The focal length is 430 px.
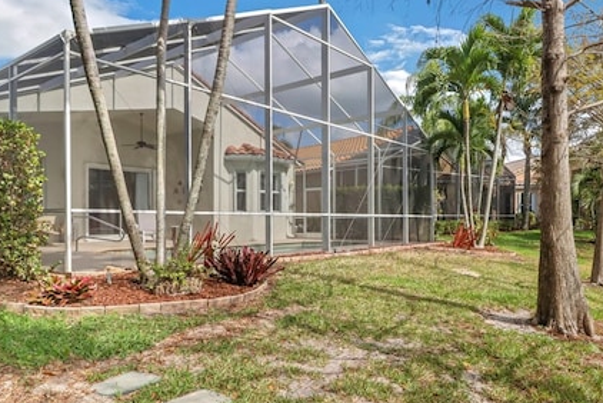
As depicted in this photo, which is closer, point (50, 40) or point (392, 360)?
point (392, 360)

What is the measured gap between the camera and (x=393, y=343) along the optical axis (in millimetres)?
4311

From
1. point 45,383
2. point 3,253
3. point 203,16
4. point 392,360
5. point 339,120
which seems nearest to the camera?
point 45,383

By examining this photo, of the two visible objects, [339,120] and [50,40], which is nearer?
[50,40]

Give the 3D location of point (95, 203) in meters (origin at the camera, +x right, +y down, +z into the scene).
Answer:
(-6.05, 0.10, 12.71)

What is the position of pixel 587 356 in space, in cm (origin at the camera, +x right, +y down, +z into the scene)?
(280, 152, 413)

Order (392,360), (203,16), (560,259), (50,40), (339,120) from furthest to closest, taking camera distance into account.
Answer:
1. (339,120)
2. (203,16)
3. (50,40)
4. (560,259)
5. (392,360)

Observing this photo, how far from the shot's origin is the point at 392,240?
540 inches

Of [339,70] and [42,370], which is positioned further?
[339,70]

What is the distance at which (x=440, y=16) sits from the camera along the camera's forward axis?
5.49 metres

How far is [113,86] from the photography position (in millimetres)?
11527

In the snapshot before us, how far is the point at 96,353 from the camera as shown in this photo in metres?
3.72

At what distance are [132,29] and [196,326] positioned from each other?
529cm

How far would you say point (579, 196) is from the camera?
21591mm

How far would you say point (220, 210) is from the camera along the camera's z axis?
9438 mm

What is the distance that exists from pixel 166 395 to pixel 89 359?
112 centimetres

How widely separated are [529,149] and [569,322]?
19840 mm

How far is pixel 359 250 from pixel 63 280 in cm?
794

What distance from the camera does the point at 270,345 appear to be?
4111mm

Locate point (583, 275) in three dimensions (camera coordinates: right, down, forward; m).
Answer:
(7.35, 1.94, 11.18)

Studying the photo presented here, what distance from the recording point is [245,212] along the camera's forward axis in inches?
379

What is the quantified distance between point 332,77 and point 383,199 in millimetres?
3898

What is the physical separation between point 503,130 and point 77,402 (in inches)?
731
